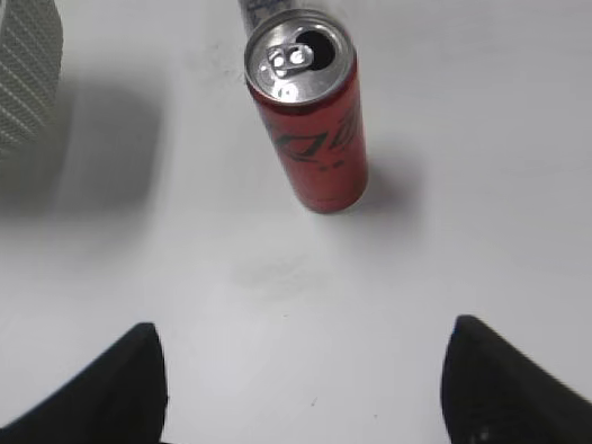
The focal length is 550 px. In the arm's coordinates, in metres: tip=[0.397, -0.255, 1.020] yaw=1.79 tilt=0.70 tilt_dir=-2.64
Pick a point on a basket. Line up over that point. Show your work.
Basket: at (0, 78)
Spot straight below the gripper: (383, 376)
Error right in the image ≈ -0.184 m
Error up in the image ≈ 0.154 m
Image right, in the arm's axes = (cos(yaw), sin(yaw)) = (cos(1.79), sin(1.79)) = (-0.217, 0.976)
Image up, in the arm's axes = (-sin(yaw), cos(yaw)) = (-0.976, -0.217)
Move = error right * image right + error up * image up = -0.184 * (-0.217, 0.976) + 0.154 * (-0.976, -0.217) = (-0.110, -0.213) m
Target = tip + move = (0.397, -0.255) + (-0.110, -0.213) = (0.287, -0.468) m
Distance to move = sqrt((-0.110)^2 + (-0.213)^2) = 0.240 m
Lined up to begin with (within 0.02 m)? 0.240 >= 0.02, so no
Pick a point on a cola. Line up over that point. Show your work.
Cola: at (311, 109)
Spot straight below the gripper: (383, 376)
Error right in the image ≈ -0.018 m
Error up in the image ≈ 0.116 m
Image right, in the arm's axes = (cos(yaw), sin(yaw)) = (cos(1.79), sin(1.79)) = (-0.217, 0.976)
Image up, in the arm's axes = (-sin(yaw), cos(yaw)) = (-0.976, -0.217)
Move = error right * image right + error up * image up = -0.018 * (-0.217, 0.976) + 0.116 * (-0.976, -0.217) = (-0.109, -0.043) m
Target = tip + move = (0.397, -0.255) + (-0.109, -0.043) = (0.288, -0.298) m
Distance to move = sqrt((-0.109)^2 + (-0.043)^2) = 0.117 m
Lined up to begin with (within 0.02 m)? 0.117 >= 0.02, so no
